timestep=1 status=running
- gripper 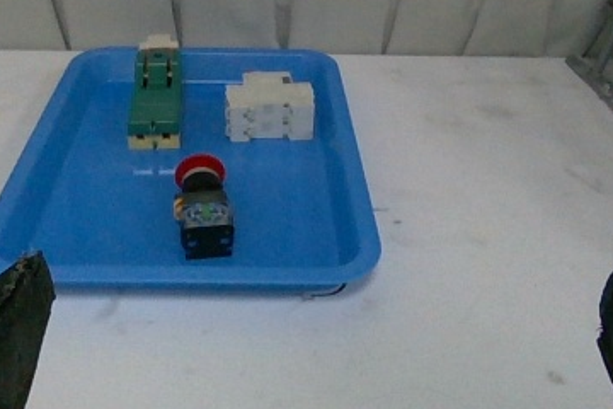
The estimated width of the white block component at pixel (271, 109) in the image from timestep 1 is 7.8 cm.
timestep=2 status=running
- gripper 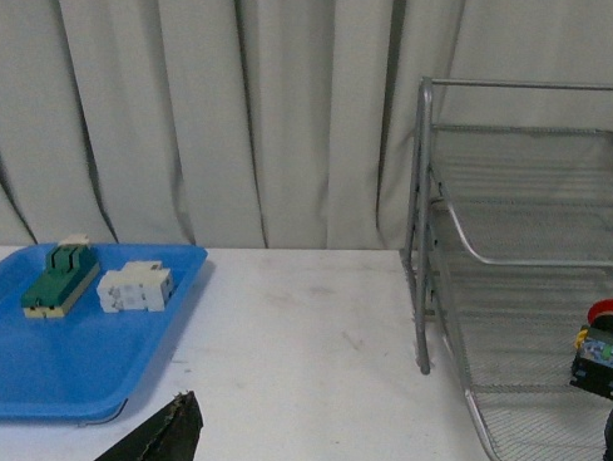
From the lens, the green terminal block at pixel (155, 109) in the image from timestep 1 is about 58.9 cm away.
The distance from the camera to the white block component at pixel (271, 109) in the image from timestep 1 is 59.9 cm.
